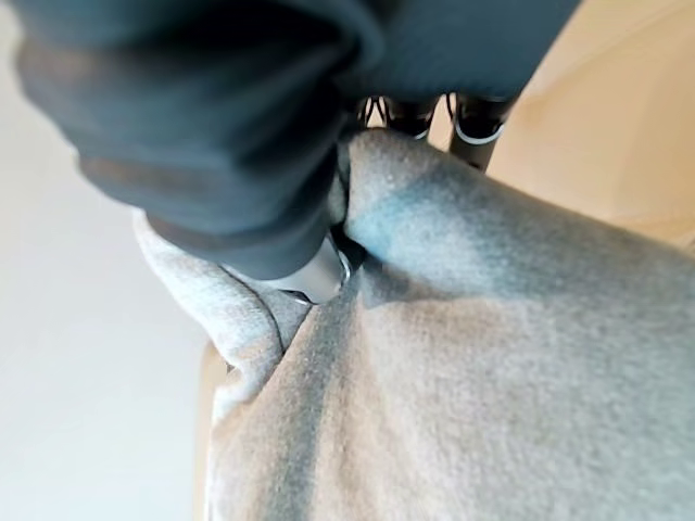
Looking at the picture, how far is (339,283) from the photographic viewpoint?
0.320ft

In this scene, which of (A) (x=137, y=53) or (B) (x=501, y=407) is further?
(B) (x=501, y=407)

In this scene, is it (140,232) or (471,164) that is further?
(471,164)

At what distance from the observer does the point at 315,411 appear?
9.7 centimetres

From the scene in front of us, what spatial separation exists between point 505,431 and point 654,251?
5.2 cm

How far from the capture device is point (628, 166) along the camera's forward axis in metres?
0.35

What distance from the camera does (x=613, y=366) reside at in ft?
0.24

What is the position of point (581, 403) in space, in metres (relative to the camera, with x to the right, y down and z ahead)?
(0.055, 0.028, 0.076)

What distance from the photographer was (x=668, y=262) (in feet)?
0.23

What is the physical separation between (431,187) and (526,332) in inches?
1.65

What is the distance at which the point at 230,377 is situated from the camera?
113 millimetres

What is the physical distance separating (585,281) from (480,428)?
0.138 feet

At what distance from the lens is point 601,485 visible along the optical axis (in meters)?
0.07

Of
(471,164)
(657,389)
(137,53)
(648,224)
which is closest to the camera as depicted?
(137,53)

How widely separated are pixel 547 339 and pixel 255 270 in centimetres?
7.0

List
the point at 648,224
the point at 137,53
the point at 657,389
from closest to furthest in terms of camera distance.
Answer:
the point at 137,53 < the point at 657,389 < the point at 648,224

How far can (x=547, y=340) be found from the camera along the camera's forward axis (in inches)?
3.18

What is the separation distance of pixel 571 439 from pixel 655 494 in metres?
0.02

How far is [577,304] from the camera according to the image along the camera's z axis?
7.8 cm

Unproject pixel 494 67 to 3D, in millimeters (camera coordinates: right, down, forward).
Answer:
(36, -47, 77)

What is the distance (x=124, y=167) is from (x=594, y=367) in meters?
0.10

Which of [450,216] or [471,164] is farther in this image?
[471,164]

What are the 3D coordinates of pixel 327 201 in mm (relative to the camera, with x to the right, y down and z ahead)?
(-1, -18, 81)
